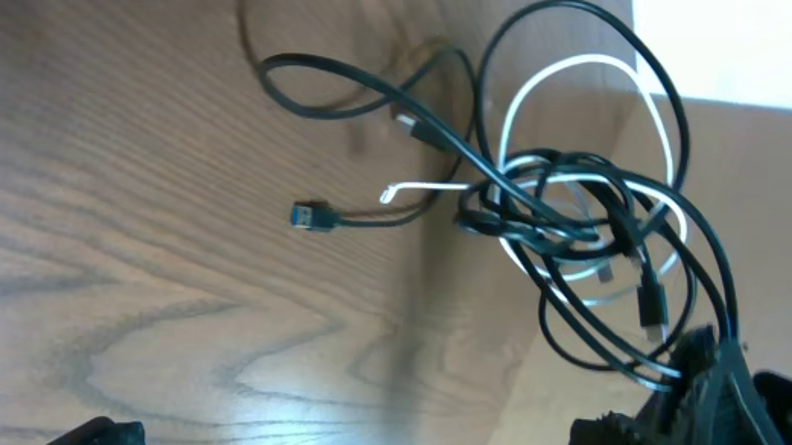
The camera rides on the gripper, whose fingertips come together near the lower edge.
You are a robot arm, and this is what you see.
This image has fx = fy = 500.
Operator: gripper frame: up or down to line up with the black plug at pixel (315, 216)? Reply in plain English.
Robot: In the tool frame, the vertical direction toward the black plug at pixel (315, 216) is down.
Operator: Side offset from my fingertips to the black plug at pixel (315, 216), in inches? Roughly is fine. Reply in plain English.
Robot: The left/right gap between the gripper fingers and the black plug at pixel (315, 216) measures 1 inch left.
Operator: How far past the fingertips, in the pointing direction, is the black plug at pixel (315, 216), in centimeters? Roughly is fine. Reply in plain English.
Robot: The fingertips would draw even with the black plug at pixel (315, 216) after a forward move of 21 centimeters.
